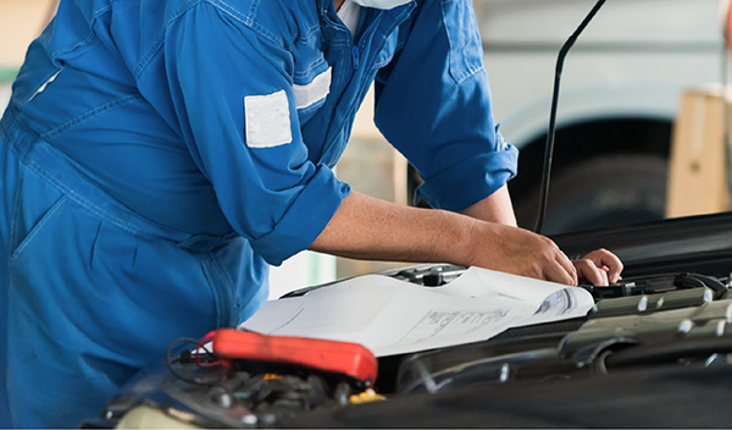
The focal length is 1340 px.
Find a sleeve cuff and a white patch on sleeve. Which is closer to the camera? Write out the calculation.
Sleeve cuff: at (470, 180), depth ≈ 202.3 cm
White patch on sleeve: at (267, 120), depth ≈ 156.1 cm
Comparison: 156.1 < 202.3
Closer to the camera: white patch on sleeve
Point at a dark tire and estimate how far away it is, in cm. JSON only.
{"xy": [600, 194], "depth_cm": 396.2}
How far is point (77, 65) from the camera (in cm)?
171.0
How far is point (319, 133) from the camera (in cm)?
182.7
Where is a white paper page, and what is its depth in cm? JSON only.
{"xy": [420, 312], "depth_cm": 153.1}
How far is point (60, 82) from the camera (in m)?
1.74
